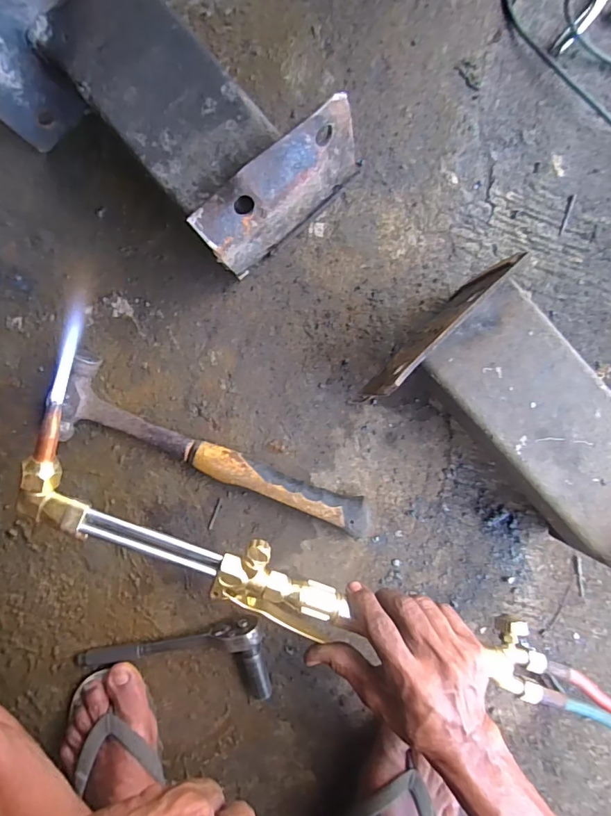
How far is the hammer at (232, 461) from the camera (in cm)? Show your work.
Opposite edges: (65, 401), (365, 500)
True span across the line of sight ≈ 31.3 cm
Apparent span = √((365 - 65)² + (500 - 401)²) = 316 px
Focal length ≈ 470 px
Distance = focal length × true span / apparent span = 470 × 31.3 / 316 = 46.6 cm
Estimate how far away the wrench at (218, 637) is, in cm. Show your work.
Opposite edges: (73, 657), (272, 693)
True span across the line of sight ≈ 20.5 cm
Apparent span = √((272 - 73)² + (693 - 657)²) = 202 px
Distance = focal length × true span / apparent span = 470 × 20.5 / 202 = 47.7 cm
